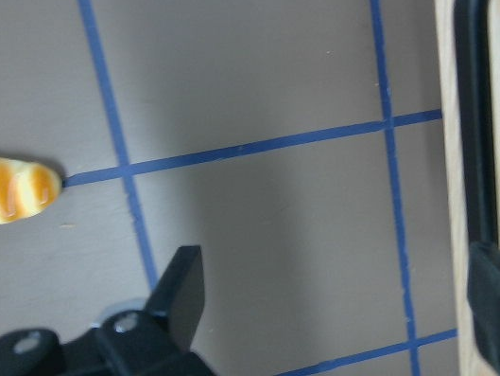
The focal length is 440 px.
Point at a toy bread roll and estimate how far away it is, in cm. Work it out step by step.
Position in the image: (22, 188)
Endpoints: (27, 161), (27, 217)
Size in pixels = 217 - 161 = 56 px
Actual size ≈ 4.5 cm
Distance = focal length * actual size / size in pixels = 440 * 4.5 / 56 = 35.4 cm
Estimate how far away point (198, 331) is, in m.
0.42
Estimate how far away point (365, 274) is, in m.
0.44
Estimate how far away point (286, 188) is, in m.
0.41
